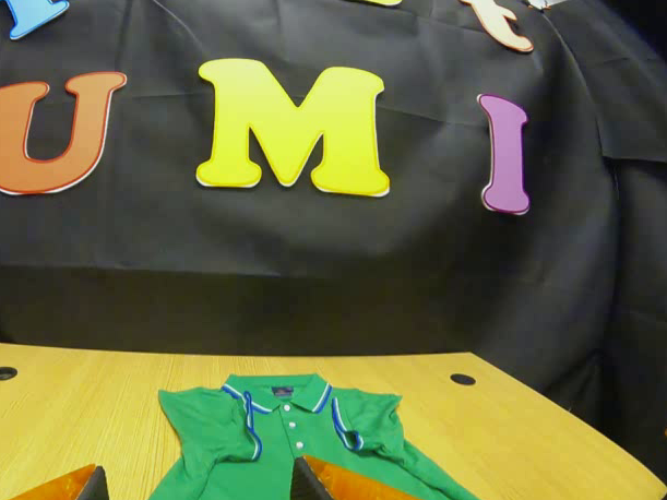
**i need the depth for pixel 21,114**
41.2 centimeters

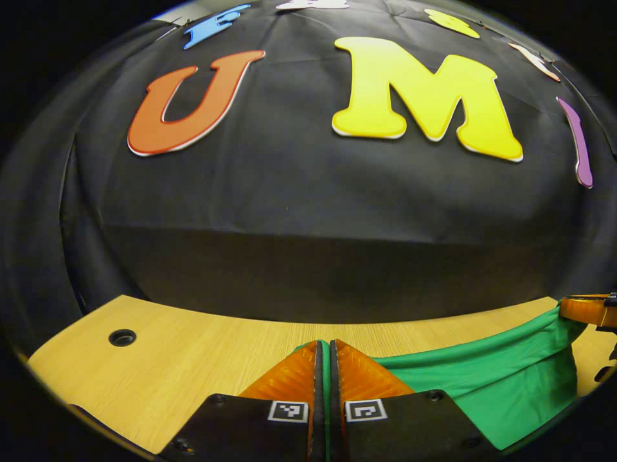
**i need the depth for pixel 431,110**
22.8 centimeters

